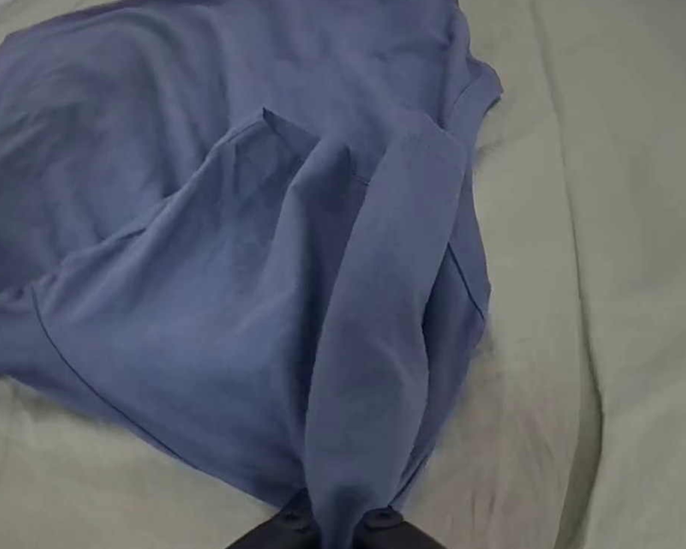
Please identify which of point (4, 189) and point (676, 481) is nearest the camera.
point (676, 481)
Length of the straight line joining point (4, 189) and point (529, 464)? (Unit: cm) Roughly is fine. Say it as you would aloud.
thirty-five centimetres
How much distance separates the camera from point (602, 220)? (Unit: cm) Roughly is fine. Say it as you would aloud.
twenty centimetres
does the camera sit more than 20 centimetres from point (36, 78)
yes
